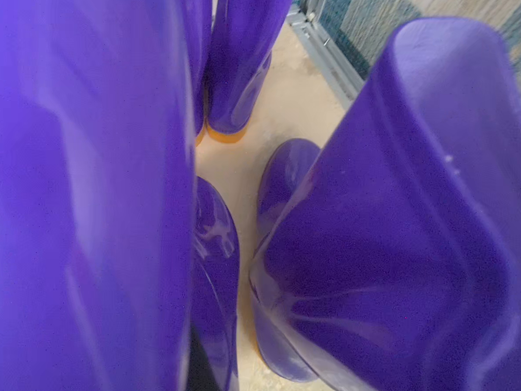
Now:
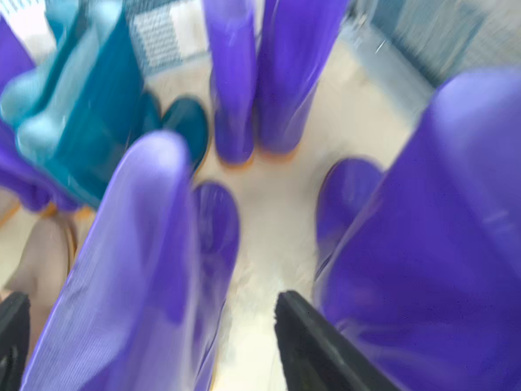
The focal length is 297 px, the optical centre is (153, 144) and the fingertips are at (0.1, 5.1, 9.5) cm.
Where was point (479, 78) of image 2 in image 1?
[433, 25]
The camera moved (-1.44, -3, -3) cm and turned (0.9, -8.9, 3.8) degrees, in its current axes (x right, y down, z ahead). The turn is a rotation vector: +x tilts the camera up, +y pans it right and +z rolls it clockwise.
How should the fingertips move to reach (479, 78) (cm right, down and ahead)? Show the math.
Same point in image 1: (433, 25)
Lens distortion: small
Corrected for the turn = (433, 25) rotated by (-0.9, 8.9, -3.8) degrees = (522, -14)
Parallax in y = -14 - 78 = -92 px
Pixels from centre = -14 - 144 = -158 px
Depth = (focal length * move down - pixels from centre * move ahead) / parallax = (297 * (-3) - (-158) * (-3)) / (-92) = (-891 - 474) / (-92) = -1365 / (-92) = 14.8 cm
Right of the camera ≈ 16.3 cm
Down from the camera ≈ -3.1 cm
Offset = (right, down, depth) - fingertips = (16.3, -3.1, 14.8) - (0.1, 5.1, 9.5) = (16.2, -8.2, 5.3) cm
Would closing now pinch that exact spot? no
